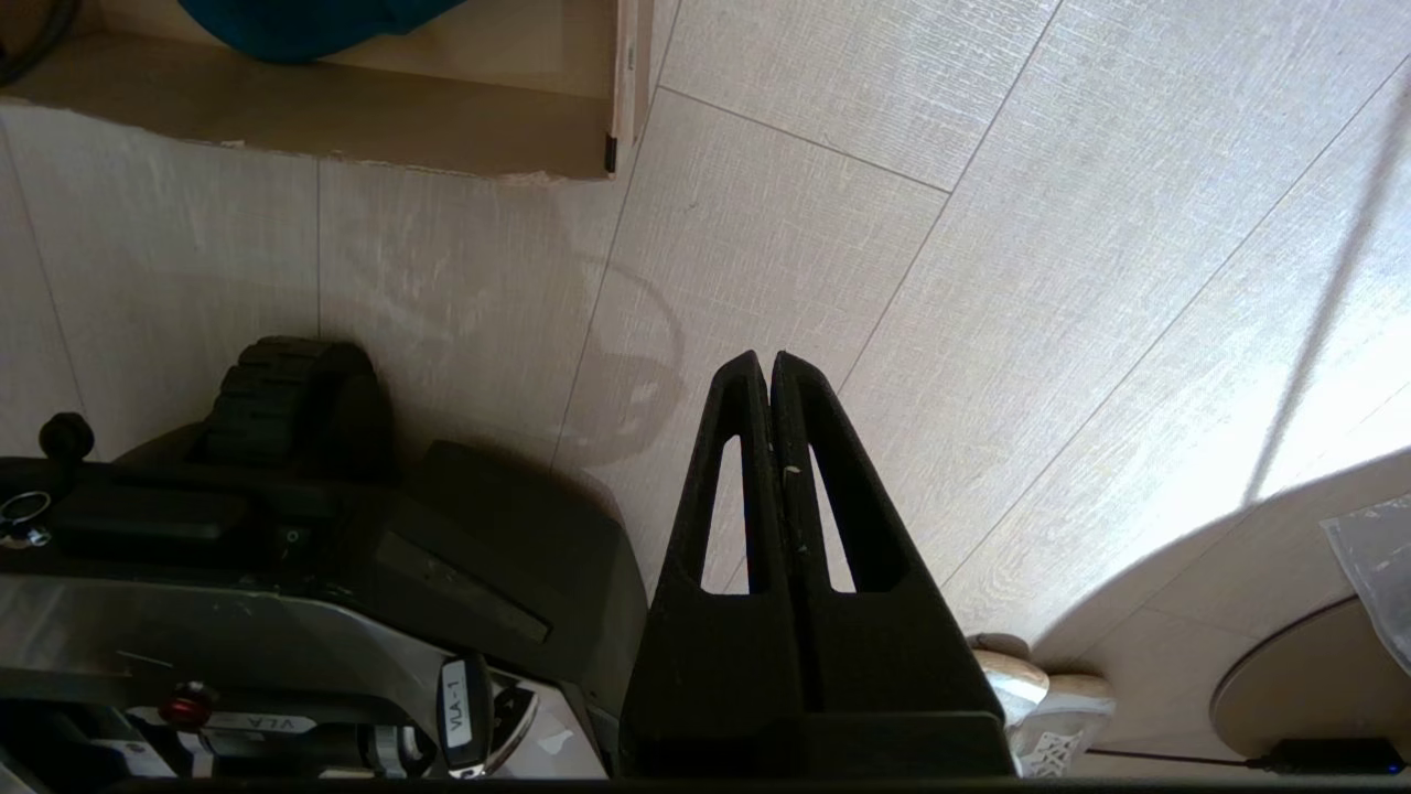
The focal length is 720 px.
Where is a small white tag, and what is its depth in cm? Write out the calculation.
Location: (453, 674)
Edge pixels: (451, 664), (459, 746)
Size in pixels = √((459 − 451)² + (746 − 664)²) = 82 px
Real size ≈ 4.0 cm
Depth = focal length × real size ÷ size in pixels = 720 × 4.0 ÷ 82 = 35.1 cm
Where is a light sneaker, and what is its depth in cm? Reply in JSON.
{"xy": [1061, 729], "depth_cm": 76.5}
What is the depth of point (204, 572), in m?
0.355
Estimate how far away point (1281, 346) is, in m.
0.521
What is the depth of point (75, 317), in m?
0.549
